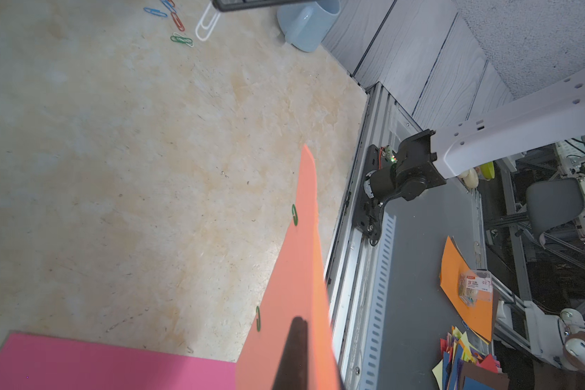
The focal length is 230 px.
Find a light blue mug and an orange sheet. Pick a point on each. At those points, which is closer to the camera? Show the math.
Light blue mug: pixel (305, 19), depth ≈ 42.2 cm
Orange sheet: pixel (478, 316), depth ≈ 59.1 cm
Depths: 42.2 < 59.1
Closer to the camera: light blue mug
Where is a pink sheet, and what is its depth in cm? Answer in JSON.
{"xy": [36, 362], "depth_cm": 18.6}
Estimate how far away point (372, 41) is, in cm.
60.3
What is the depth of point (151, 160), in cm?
27.1
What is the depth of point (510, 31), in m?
0.50
